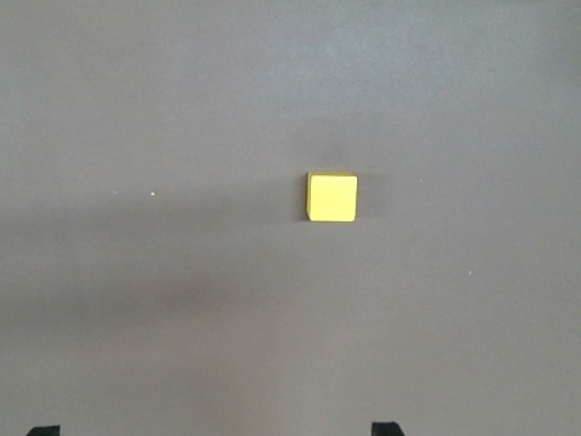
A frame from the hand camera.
would the small bright yellow cube block be more than 2 centimeters across
Answer:
Yes.
depth from camera for the small bright yellow cube block
Answer:
About 56.9 centimeters.
